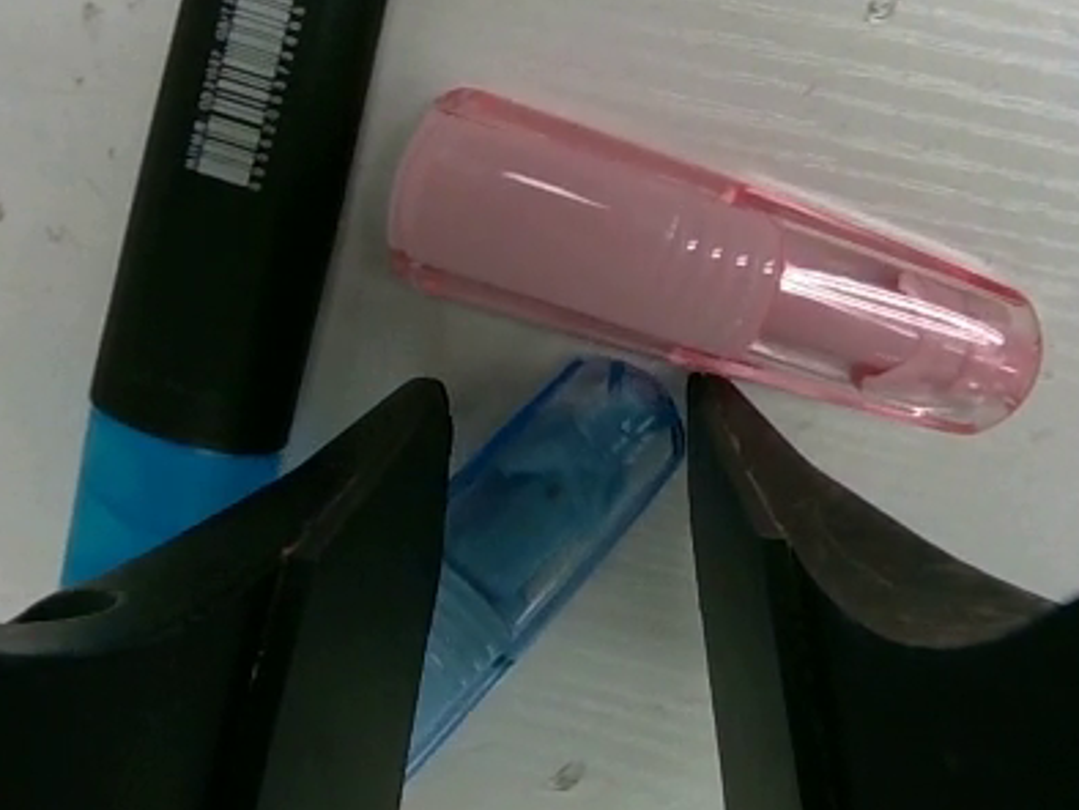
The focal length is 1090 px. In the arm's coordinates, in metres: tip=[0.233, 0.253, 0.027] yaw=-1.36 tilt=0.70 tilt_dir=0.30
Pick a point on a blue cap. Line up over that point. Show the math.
Blue cap: at (560, 482)
Where the gripper would land: (567, 399)
Error right in the image ≈ 0.000 m
Error up in the image ≈ -0.010 m
Image right, in the arm's axes = (cos(yaw), sin(yaw)) = (cos(-1.36), sin(-1.36)) = (0.209, -0.978)
Image up, in the arm's axes = (-sin(yaw), cos(yaw)) = (0.978, 0.209)
Move = error right × image right + error up × image up = 0.000 × (0.209, -0.978) + (-0.010) × (0.978, 0.209) = (-0.010, -0.002) m
Target = tip + move = (0.233, 0.253) + (-0.010, -0.002) = (0.223, 0.251) m
Distance to move = √((-0.010)² + (-0.002)²) = 0.010 m
Already lined up (within 0.02 m)? 0.010 < 0.02, so yes
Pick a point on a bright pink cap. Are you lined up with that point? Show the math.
Bright pink cap: at (535, 217)
Where the gripper would land: (567, 399)
Error right in the image ≈ -0.003 m
Error up in the image ≈ 0.026 m
Image right, in the arm's axes = (cos(yaw), sin(yaw)) = (cos(-1.36), sin(-1.36)) = (0.209, -0.978)
Image up, in the arm's axes = (-sin(yaw), cos(yaw)) = (0.978, 0.209)
Move = error right × image right + error up × image up = -0.003 × (0.209, -0.978) + 0.026 × (0.978, 0.209) = (0.025, 0.008) m
Target = tip + move = (0.233, 0.253) + (0.025, 0.008) = (0.258, 0.261) m
Distance to move = √(0.025² + 0.008²) = 0.026 m
Lined up (within 0.02 m)? 0.026 ≥ 0.02, so no
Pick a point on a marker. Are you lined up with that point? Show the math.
Marker: at (250, 149)
Where the gripper would land: (567, 399)
Error right in the image ≈ -0.037 m
Error up in the image ≈ 0.036 m
Image right, in the arm's axes = (cos(yaw), sin(yaw)) = (cos(-1.36), sin(-1.36)) = (0.209, -0.978)
Image up, in the arm's axes = (-sin(yaw), cos(yaw)) = (0.978, 0.209)
Move = error right × image right + error up × image up = -0.037 × (0.209, -0.978) + 0.036 × (0.978, 0.209) = (0.027, 0.044) m
Target = tip + move = (0.233, 0.253) + (0.027, 0.044) = (0.260, 0.297) m
Distance to move = √(0.027² + 0.044²) = 0.052 m
Lined up (within 0.02 m)? 0.052 ≥ 0.02, so no
